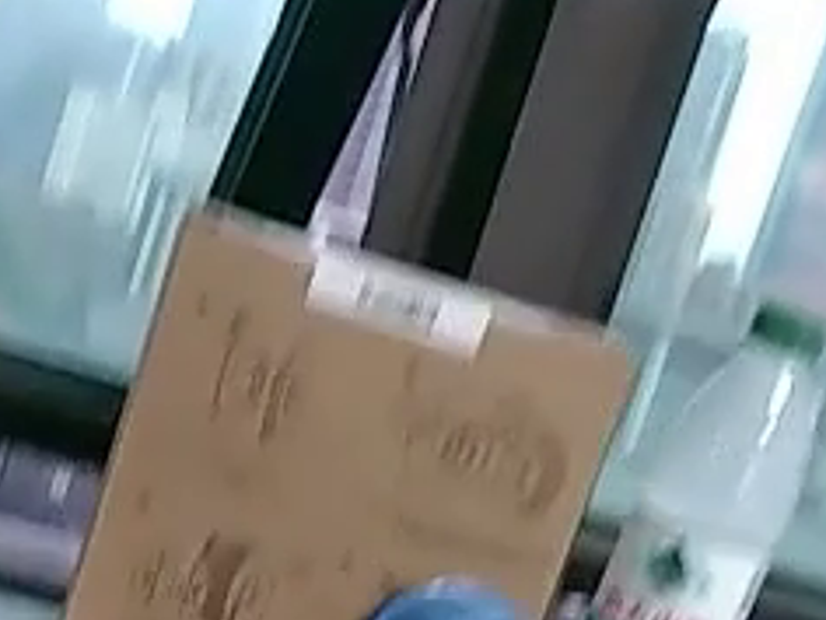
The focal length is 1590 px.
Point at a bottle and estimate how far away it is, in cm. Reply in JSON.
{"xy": [684, 600], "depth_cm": 66.9}
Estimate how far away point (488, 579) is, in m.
0.633
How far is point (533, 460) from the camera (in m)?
0.631
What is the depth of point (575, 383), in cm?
62.9
